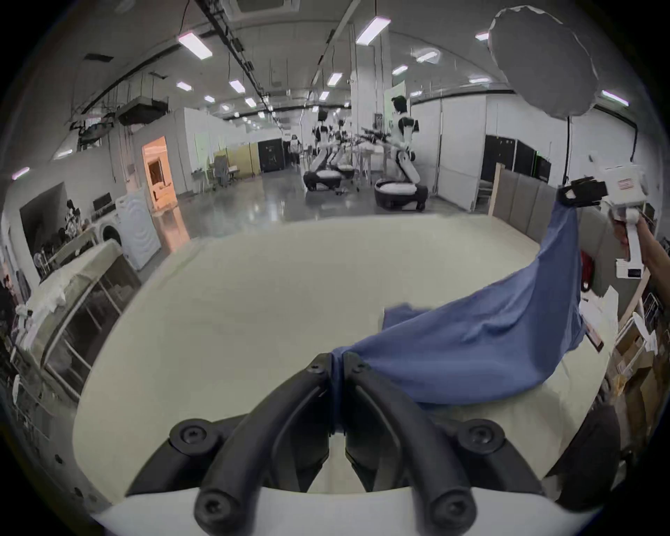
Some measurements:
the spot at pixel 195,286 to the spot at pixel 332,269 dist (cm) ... 47
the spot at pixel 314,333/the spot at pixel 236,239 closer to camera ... spot at pixel 314,333
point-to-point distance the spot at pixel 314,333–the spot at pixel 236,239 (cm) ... 67
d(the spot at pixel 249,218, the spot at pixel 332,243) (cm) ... 235
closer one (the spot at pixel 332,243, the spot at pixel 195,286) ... spot at pixel 195,286
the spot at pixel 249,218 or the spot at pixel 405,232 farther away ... spot at pixel 249,218
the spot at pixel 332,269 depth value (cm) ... 62
